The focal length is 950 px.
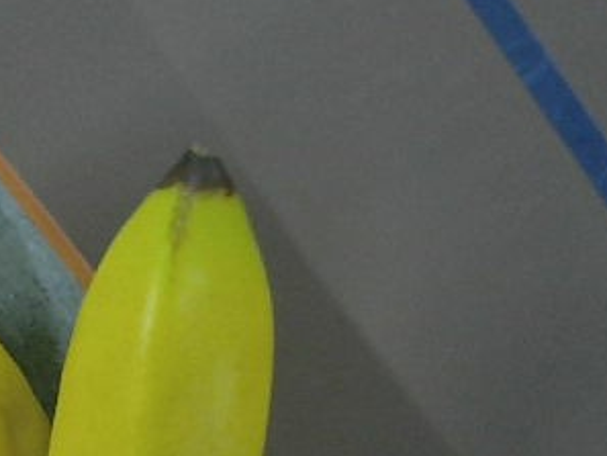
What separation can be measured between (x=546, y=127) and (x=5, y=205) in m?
0.155

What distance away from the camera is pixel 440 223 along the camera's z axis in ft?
0.899

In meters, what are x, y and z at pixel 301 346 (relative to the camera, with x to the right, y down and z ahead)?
(-0.001, 0.033, 0.267)

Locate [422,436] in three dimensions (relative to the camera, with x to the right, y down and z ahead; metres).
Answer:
(0.033, 0.058, 0.266)

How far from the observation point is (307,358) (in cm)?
26.6

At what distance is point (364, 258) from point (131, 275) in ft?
0.387

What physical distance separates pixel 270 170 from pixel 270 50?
3.5 centimetres

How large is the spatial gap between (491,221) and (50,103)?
0.129 meters

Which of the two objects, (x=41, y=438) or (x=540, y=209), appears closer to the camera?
(x=41, y=438)

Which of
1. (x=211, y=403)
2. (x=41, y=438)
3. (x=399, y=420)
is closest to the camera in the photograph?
(x=211, y=403)

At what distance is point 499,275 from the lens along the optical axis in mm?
274

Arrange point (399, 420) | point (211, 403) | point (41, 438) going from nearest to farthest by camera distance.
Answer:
point (211, 403)
point (41, 438)
point (399, 420)

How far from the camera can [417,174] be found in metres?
0.275

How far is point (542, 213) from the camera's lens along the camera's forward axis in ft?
0.908

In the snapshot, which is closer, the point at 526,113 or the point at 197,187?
the point at 197,187

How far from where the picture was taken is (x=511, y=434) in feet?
0.881

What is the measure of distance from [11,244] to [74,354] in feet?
0.154

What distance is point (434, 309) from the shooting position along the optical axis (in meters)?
0.271

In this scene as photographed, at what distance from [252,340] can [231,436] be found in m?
0.017

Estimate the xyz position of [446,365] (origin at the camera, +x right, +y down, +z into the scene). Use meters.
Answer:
(0.039, 0.038, 0.269)

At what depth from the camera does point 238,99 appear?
274 millimetres

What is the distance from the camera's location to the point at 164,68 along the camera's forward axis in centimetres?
27.3

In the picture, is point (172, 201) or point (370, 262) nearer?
point (172, 201)
